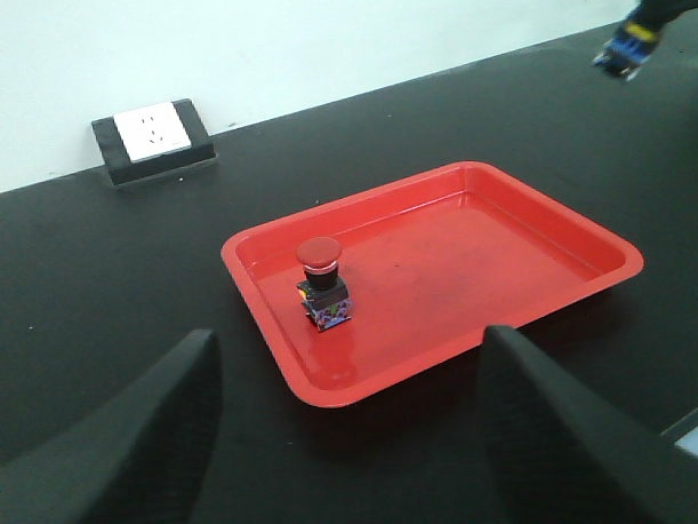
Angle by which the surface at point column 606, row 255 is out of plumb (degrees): 19
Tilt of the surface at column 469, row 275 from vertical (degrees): 89
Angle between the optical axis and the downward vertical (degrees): 54
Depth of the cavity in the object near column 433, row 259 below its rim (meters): 0.031
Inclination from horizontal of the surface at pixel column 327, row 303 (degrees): 86
